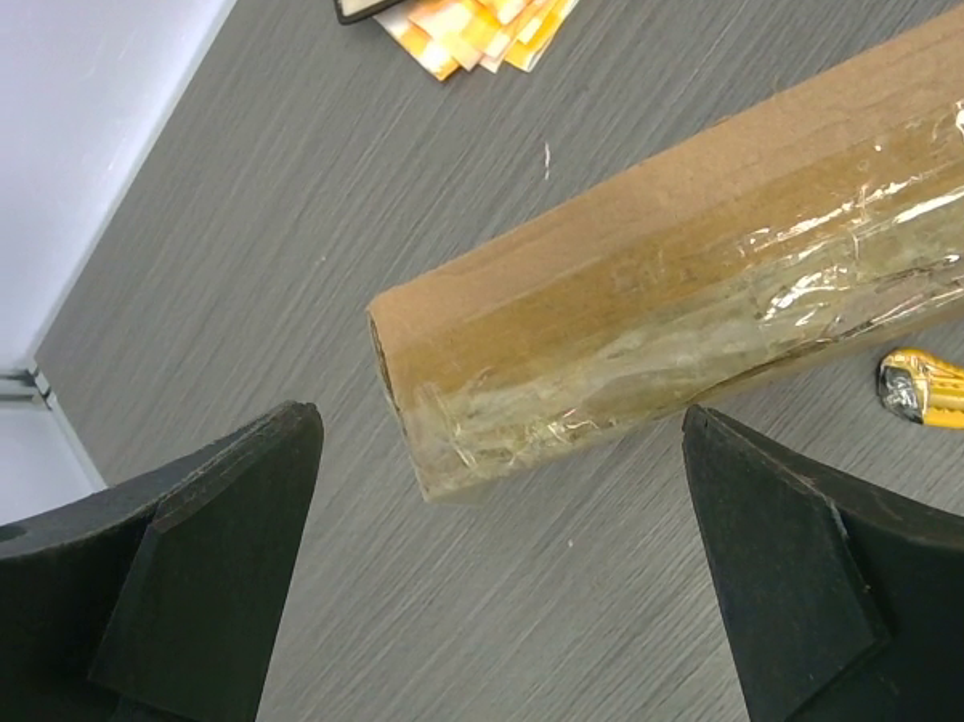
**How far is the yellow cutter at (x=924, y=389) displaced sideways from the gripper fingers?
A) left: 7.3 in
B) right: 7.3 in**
B) right: 7.3 in

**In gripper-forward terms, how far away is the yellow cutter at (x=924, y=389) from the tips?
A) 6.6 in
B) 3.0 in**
B) 3.0 in

